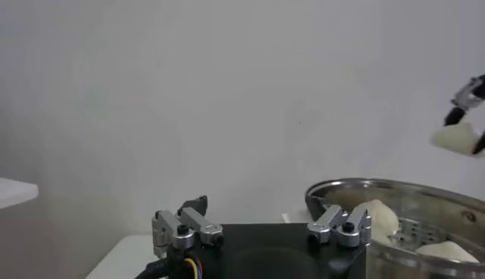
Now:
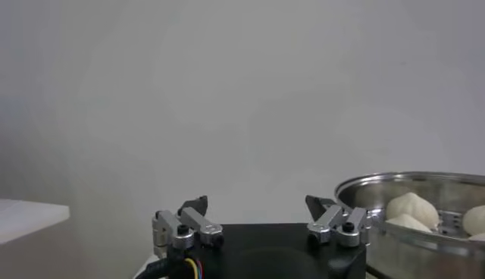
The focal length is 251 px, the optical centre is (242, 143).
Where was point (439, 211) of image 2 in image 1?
[400, 219]
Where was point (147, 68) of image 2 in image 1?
[131, 48]
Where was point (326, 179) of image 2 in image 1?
[301, 177]
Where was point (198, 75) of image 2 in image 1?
[184, 61]
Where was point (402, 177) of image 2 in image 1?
[370, 183]
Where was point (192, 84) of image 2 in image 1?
[177, 70]
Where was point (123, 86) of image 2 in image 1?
[104, 64]
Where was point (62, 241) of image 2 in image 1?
[28, 217]
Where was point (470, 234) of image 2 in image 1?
[424, 242]
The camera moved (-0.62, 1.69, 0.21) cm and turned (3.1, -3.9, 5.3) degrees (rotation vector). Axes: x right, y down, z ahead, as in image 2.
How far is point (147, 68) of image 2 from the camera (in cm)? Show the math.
In image 1: (131, 48)
Lens distortion: small
Corrected for the turn = (131, 48) rotated by (-3.1, 3.9, -5.3) degrees = (145, 75)
Disparity in y = 75 - 68 = 7 px, too small to triangulate
Estimated depth ~ 65.5 cm
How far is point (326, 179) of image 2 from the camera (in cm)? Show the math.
In image 1: (301, 177)
Lens distortion: small
Corrected for the turn = (301, 177) rotated by (-3.1, 3.9, -5.3) degrees = (324, 185)
Disparity in y = 185 - 179 = 6 px, too small to triangulate
Estimated depth ~ 65.7 cm
